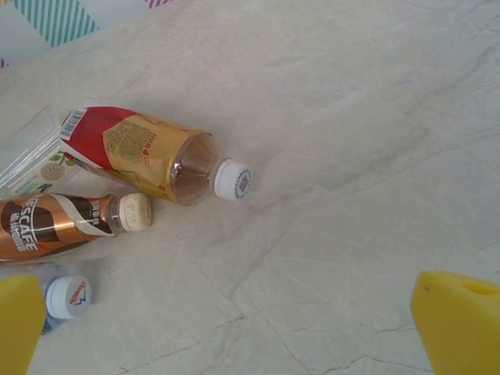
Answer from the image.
Turn the image a quarter turn counterclockwise. Which of the blue-and-white-capped bottle near (67, 295) or the brown-labelled bottle near (36, 225) would then be further right?
Answer:
the blue-and-white-capped bottle
Suppose the red-and-gold-labelled bottle near (136, 152) is to be moved into the brown-labelled bottle near (36, 225)'s column of the photo. Is the needed shift toward the left?
Answer:
yes
Turn this photo 90° to the right: does the brown-labelled bottle near (36, 225) end up above or below the red-and-gold-labelled bottle near (136, 152)?
Answer:
above
Seen from the wrist camera, if the blue-and-white-capped bottle near (67, 295) were carried over to a box held by the gripper, which way would the blue-and-white-capped bottle near (67, 295) move, right or left?
Answer:
right
To reach the blue-and-white-capped bottle near (67, 295) from the image centre, should the gripper move towards or away from the image's left edge?
Answer:
towards
